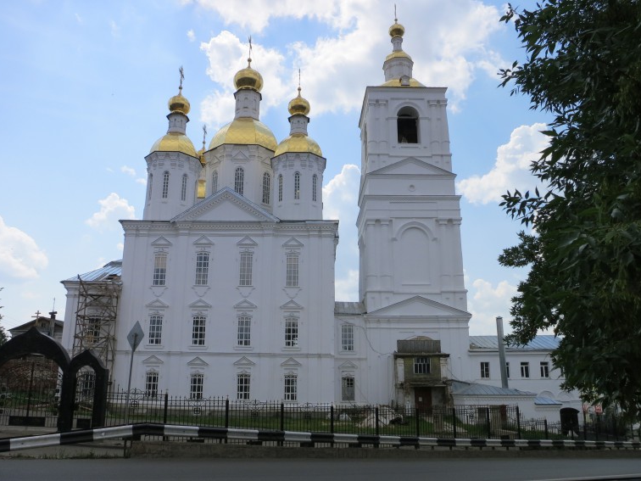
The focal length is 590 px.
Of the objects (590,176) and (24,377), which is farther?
(24,377)

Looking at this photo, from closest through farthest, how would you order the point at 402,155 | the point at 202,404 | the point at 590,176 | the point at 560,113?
the point at 590,176
the point at 560,113
the point at 202,404
the point at 402,155

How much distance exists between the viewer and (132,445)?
39.0 feet

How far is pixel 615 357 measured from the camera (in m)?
6.66

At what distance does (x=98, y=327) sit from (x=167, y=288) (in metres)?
4.27

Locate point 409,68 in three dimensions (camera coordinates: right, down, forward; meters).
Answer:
(6.36, -12.38, 42.25)

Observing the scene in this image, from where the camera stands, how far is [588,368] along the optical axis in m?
7.01

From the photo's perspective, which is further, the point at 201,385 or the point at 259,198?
the point at 259,198

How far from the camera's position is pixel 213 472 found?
993 cm

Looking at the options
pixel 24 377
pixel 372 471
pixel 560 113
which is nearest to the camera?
pixel 560 113

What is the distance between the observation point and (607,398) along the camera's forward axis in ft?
24.0

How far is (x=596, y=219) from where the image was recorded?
6590mm

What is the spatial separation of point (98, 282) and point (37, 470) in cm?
2512

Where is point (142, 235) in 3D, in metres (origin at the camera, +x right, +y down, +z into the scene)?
(-10.26, -0.30, 33.62)

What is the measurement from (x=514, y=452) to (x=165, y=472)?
11.0 meters

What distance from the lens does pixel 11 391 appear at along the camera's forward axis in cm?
2190

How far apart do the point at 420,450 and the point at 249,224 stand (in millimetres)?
20408

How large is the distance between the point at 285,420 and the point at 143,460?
1492 centimetres

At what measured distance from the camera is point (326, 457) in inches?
531

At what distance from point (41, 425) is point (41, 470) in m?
5.89

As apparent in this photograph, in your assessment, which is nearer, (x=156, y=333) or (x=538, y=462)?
(x=538, y=462)

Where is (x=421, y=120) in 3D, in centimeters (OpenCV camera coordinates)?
(674, -802, 3913)

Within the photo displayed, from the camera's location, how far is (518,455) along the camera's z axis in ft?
55.4
